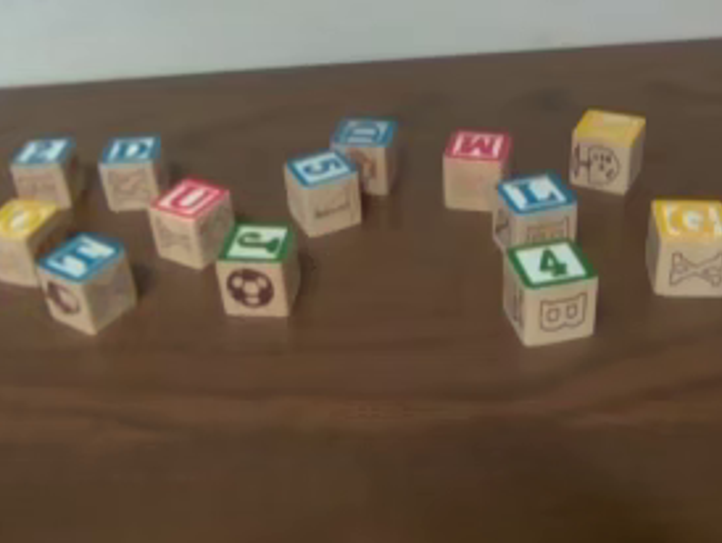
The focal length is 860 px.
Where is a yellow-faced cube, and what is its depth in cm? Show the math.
Position in the image: (607, 146)
Endpoints: (603, 189), (610, 113)
Apparent span = √((610 - 603)² + (189 - 113)²) = 76 px
Physical span ≈ 4.0 cm
Distance = focal length × physical span / apparent span = 860 × 4.0 / 76 = 45.3 cm
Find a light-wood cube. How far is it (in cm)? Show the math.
Position in the image: (689, 241)
Endpoints: (690, 201), (690, 296)
Apparent span = 296 - 201 = 95 px
Physical span ≈ 4.1 cm
Distance = focal length × physical span / apparent span = 860 × 4.1 / 95 = 37.1 cm
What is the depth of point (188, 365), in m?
0.363
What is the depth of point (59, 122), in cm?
58.6
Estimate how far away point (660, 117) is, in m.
0.508
